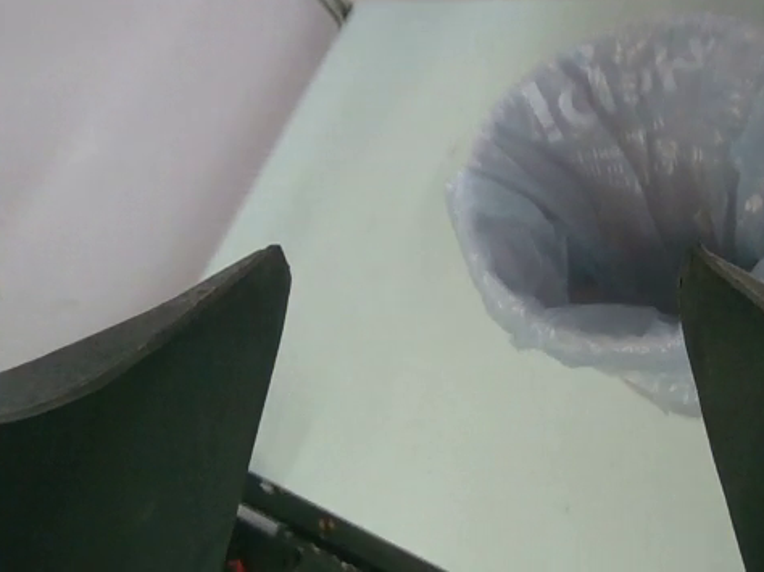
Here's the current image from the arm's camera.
**Relative to where the hand is now, is the bag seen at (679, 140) left or right?**
Right.

